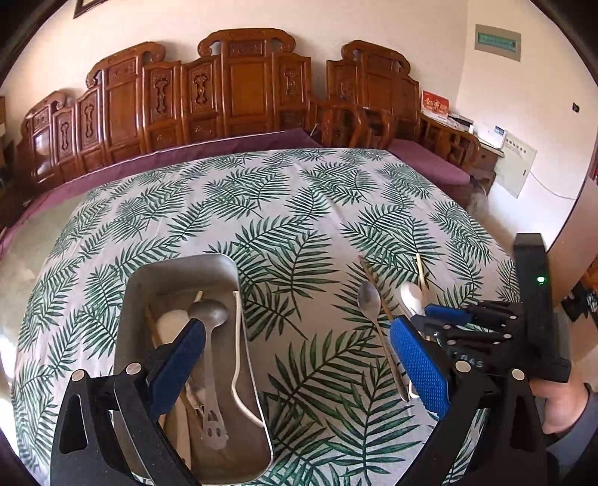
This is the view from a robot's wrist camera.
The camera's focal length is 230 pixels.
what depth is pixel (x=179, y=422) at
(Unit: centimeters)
The estimated depth of pixel (x=179, y=422) from the camera is 14.1cm.
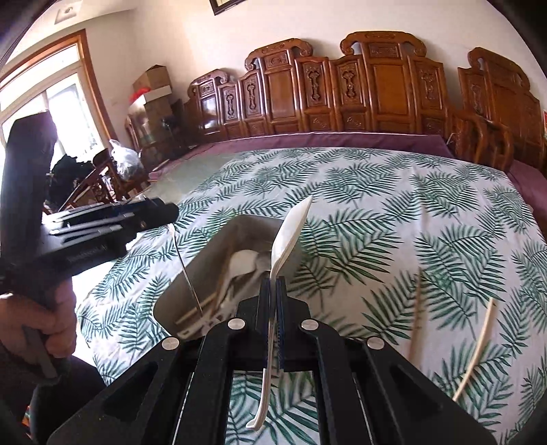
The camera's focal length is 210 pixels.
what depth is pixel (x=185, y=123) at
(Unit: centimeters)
The estimated depth of pixel (x=185, y=123) from the camera is 172.4cm.
